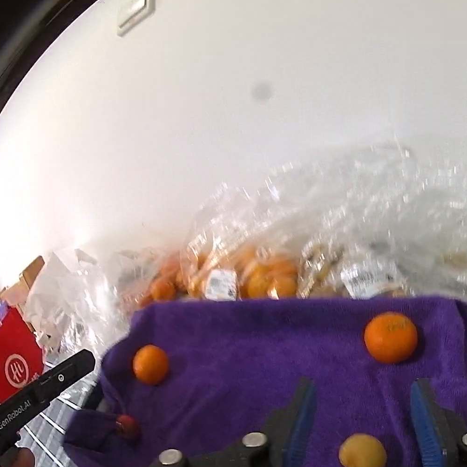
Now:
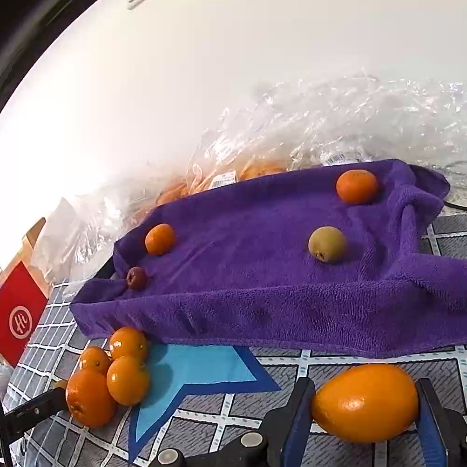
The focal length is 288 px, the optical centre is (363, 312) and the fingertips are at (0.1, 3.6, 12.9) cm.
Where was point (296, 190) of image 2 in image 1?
[311, 322]
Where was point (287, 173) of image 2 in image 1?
[301, 300]
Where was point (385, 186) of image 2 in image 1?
[427, 338]
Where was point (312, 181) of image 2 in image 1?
[331, 315]
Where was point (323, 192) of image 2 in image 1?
[346, 331]
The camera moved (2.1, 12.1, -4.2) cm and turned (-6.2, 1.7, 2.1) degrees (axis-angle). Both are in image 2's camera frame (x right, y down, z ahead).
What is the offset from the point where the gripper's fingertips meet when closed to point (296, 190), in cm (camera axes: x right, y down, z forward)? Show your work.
In image 1: (311, 322)
Lens distortion: too large to triangulate
Depth by eye ≈ 29.1 cm
Right of the camera ≈ -7.4 cm
Down from the camera ≈ -13.5 cm
From the fingertips = (right, down, depth) − fingertips = (-7.4, -13.5, 29.1) − (0.1, 3.6, 12.9) = (-7.5, -17.1, 16.2) cm
Between the fingers? no
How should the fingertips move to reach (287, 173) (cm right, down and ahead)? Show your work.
In image 1: (301, 300)
Lens distortion: too large to triangulate
Depth by eye ≈ 28.7 cm
Right of the camera ≈ -8.5 cm
Down from the camera ≈ -15.5 cm
From the fingertips = (right, down, depth) − fingertips = (-8.5, -15.5, 28.7) − (0.1, 3.6, 12.9) = (-8.6, -19.1, 15.8) cm
Between the fingers? no
